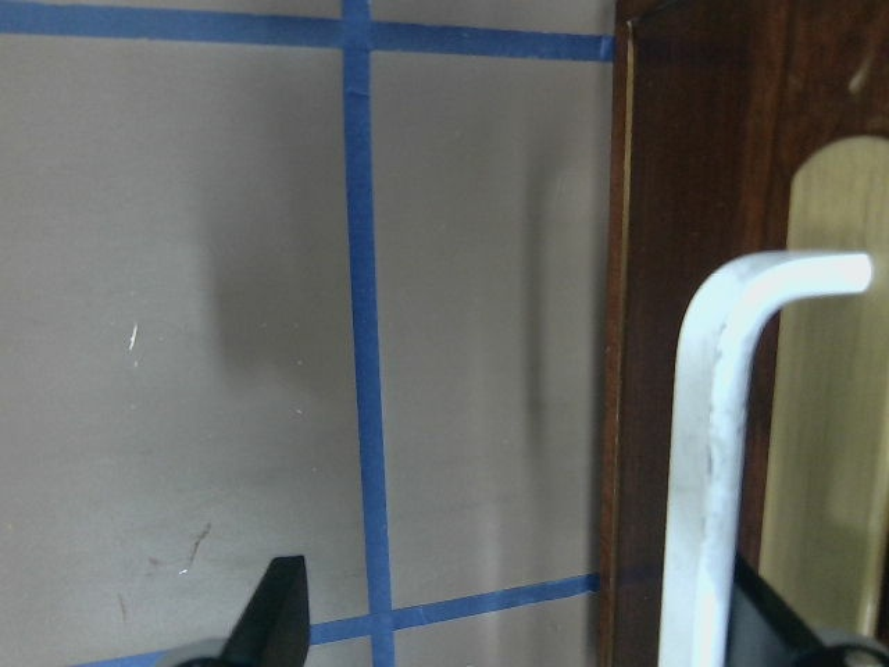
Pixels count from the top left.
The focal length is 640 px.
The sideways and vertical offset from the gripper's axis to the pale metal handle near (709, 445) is 1.6 inches right and 1.5 inches up.
